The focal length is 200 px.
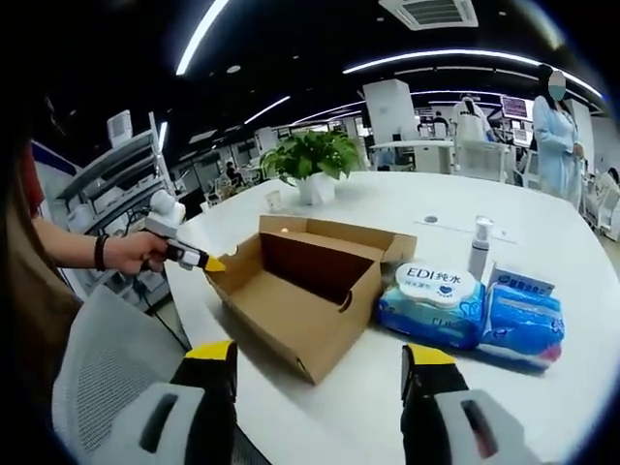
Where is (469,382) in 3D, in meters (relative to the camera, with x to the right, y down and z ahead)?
(0.174, 0.154, 0.150)

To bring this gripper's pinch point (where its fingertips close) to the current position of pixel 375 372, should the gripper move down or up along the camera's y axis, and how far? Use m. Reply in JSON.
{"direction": "down", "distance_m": 0.092}

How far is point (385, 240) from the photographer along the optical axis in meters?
0.40

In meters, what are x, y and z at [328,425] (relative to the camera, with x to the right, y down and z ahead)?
(0.011, 0.191, 0.160)

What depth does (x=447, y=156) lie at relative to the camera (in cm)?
259.8

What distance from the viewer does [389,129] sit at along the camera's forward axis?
4.29m

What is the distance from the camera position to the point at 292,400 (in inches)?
7.69

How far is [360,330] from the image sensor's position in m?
0.25

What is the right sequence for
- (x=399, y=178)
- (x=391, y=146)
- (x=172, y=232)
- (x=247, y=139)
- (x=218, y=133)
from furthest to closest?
(x=247, y=139) → (x=218, y=133) → (x=391, y=146) → (x=399, y=178) → (x=172, y=232)

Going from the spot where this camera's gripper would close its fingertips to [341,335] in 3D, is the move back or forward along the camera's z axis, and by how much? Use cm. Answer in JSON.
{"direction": "forward", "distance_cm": 8.7}

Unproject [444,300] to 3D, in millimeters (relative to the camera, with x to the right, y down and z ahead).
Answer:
(140, 57, 192)

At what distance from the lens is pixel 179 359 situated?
0.25 meters

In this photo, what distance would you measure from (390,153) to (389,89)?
2004 mm

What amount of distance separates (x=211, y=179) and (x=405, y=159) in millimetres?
5349

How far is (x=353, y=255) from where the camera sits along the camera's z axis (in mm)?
280

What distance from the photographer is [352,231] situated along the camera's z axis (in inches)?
17.99

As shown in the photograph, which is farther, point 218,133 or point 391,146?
point 218,133

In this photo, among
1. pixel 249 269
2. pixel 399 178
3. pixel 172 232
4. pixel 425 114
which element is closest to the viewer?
pixel 172 232

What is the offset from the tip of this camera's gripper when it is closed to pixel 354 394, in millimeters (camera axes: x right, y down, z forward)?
(29, 111, 61)

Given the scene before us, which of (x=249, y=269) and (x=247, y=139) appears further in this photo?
(x=247, y=139)

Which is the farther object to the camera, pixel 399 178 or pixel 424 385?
pixel 399 178

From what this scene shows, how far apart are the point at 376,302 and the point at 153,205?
1.259ft

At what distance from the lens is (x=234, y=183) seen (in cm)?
500.8

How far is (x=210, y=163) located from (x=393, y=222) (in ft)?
21.30

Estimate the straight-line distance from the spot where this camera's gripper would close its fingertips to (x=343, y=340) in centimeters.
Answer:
10.9

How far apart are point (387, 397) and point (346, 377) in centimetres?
5.7

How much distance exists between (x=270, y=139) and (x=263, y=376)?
666.4 centimetres
